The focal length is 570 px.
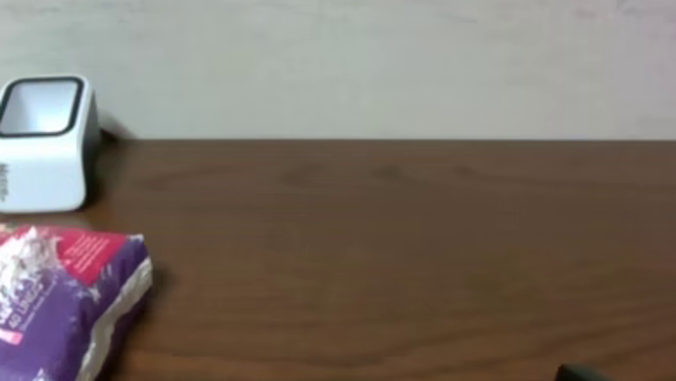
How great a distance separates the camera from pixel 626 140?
63.7 centimetres

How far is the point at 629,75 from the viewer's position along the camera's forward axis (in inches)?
23.52

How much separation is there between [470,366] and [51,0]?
0.487 meters

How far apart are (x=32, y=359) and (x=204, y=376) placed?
99 mm

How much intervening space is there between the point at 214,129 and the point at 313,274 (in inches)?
9.92

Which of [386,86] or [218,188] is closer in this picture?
[218,188]

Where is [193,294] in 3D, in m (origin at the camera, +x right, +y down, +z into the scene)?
(-0.099, 0.071, 0.374)

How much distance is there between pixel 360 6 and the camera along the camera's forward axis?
544 mm

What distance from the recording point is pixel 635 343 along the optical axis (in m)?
0.367

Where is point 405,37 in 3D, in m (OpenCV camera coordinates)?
(0.061, -0.145, 0.562)

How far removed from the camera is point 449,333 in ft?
1.179

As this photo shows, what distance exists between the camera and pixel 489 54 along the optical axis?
576mm

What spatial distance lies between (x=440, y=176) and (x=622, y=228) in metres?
0.152

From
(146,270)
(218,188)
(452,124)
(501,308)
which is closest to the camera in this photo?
(146,270)

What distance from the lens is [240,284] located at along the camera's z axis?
388 millimetres

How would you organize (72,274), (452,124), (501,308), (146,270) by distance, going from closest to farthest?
(72,274) → (146,270) → (501,308) → (452,124)

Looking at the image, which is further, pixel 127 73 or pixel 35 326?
pixel 127 73

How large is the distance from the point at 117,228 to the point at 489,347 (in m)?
0.290

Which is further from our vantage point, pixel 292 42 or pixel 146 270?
pixel 292 42

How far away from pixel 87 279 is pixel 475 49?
427 mm

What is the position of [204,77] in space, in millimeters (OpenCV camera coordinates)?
(-136, -114, 564)

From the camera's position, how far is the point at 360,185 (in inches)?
20.81

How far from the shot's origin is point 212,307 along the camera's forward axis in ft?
1.196
